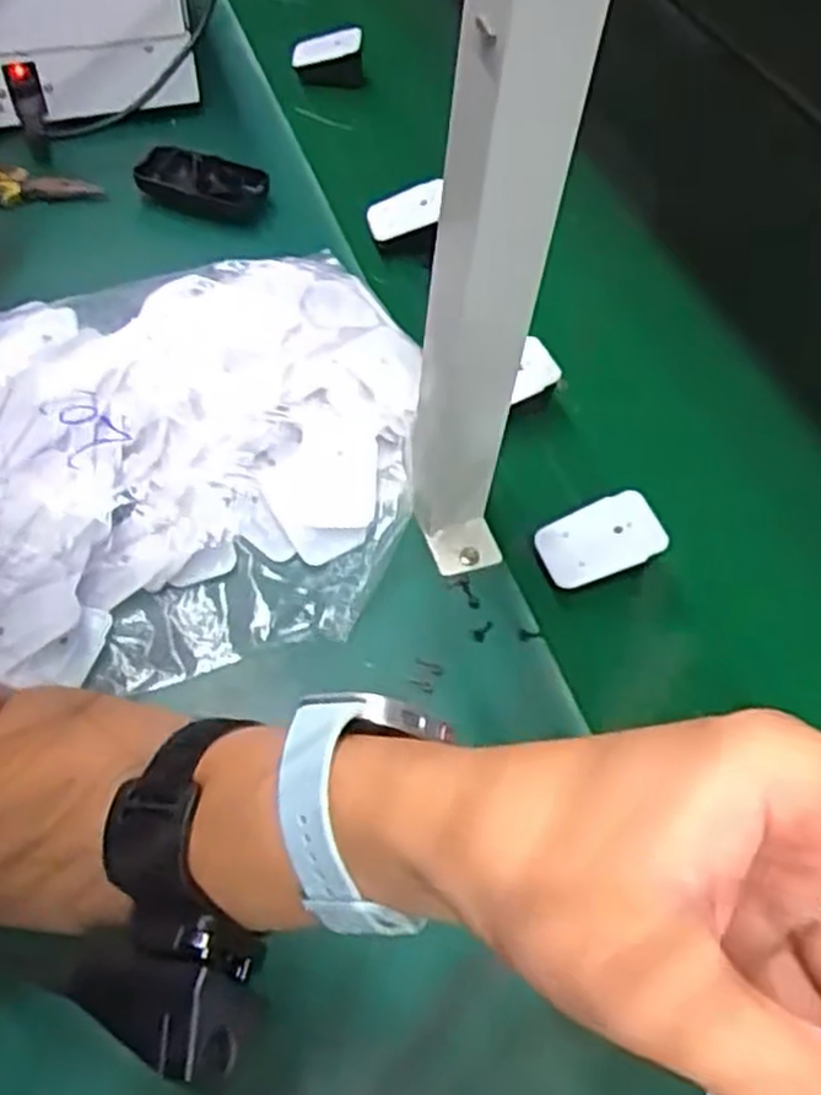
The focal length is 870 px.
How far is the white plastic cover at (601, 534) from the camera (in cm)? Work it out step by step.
Edge pixels: (543, 569), (656, 515)
Real size: about 7.3 cm
Size in pixels = sqrt((656 - 543)^2 + (569 - 515)^2) = 125 px
Depth = focal length * real size / size in pixels = 870 * 7.3 / 125 = 50.8 cm
